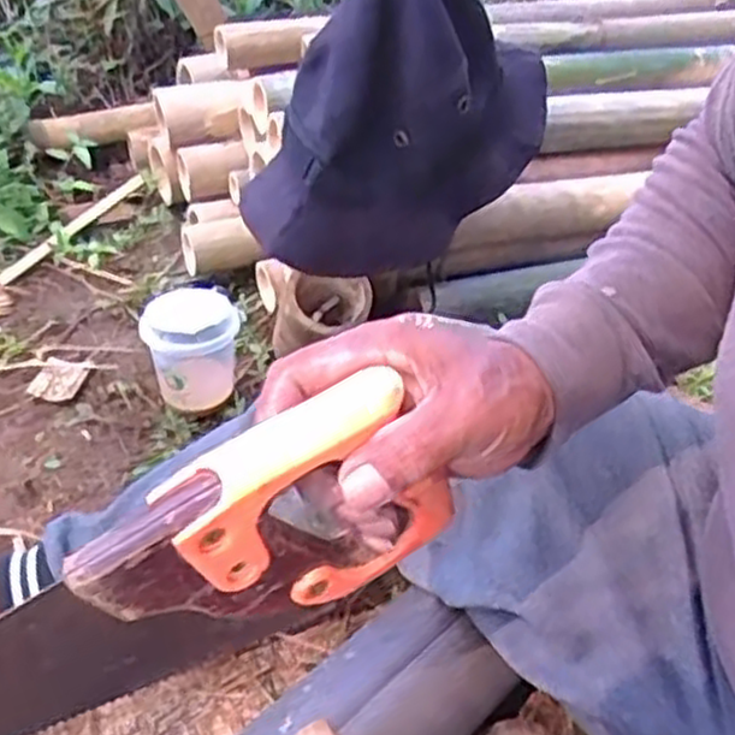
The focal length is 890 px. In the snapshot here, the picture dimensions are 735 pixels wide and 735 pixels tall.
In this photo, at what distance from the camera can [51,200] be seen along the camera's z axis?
111.3 cm

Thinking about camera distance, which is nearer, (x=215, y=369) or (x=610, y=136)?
(x=215, y=369)

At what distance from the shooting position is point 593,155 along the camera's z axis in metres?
1.01

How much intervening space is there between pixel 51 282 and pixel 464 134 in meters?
0.55

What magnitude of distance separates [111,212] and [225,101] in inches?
7.72

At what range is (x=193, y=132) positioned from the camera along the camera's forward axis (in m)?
1.03

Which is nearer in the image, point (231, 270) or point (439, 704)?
point (439, 704)

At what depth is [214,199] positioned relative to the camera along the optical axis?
3.421 feet

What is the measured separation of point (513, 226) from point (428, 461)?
2.199 feet

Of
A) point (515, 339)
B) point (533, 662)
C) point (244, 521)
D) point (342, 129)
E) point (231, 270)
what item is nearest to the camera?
point (244, 521)

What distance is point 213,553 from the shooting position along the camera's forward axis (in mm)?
334

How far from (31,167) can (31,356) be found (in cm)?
27.4

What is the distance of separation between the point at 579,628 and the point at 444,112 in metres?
0.40

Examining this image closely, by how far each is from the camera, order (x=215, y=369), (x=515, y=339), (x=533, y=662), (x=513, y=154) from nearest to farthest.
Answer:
1. (x=515, y=339)
2. (x=533, y=662)
3. (x=513, y=154)
4. (x=215, y=369)

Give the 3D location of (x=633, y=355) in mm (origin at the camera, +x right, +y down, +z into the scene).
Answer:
(121, -5, 405)

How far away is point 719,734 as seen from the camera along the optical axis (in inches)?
17.31

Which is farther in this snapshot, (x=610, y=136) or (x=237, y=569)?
(x=610, y=136)

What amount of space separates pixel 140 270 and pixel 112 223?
3.02 inches

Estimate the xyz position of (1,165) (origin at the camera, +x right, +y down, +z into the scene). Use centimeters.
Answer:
(-44.3, -24.5, 108.1)

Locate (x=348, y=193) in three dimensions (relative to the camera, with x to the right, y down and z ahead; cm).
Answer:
(-1.5, -13.6, 69.7)

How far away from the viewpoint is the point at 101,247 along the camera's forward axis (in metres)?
1.04

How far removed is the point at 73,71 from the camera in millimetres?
1141

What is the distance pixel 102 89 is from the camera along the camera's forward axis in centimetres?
120.4
